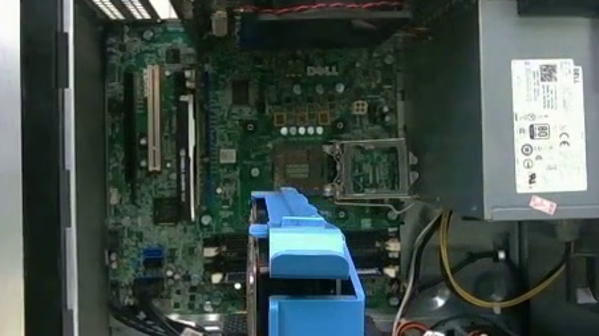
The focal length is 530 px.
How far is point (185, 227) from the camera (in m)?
0.438
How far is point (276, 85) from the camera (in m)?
0.444
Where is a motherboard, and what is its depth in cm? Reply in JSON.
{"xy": [215, 120], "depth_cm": 44.2}
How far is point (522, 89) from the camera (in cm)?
30.7
